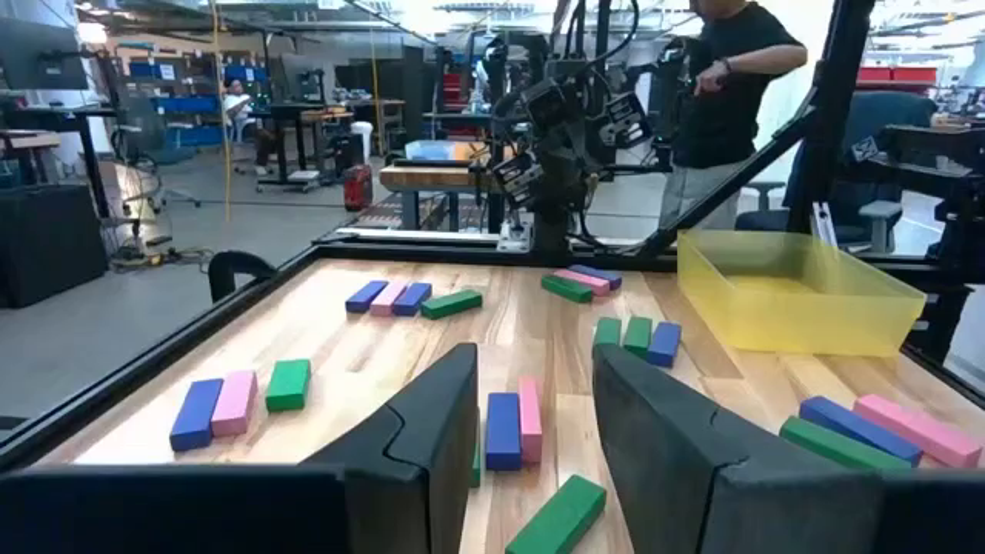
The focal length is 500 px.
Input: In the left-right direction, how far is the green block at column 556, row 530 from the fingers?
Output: That's 2.4 cm to the right.
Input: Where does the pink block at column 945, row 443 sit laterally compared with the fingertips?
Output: It comes to 31.2 cm to the right.
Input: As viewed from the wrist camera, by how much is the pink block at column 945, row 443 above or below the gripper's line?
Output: I'd say 17.5 cm down.
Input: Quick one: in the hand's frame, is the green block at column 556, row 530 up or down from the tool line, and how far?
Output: It's 17.5 cm down.
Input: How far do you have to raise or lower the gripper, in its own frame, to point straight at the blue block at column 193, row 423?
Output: Go 16.8 cm down.
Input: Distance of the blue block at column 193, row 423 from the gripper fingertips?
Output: 35.7 cm.
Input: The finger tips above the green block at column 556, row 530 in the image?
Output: Yes.
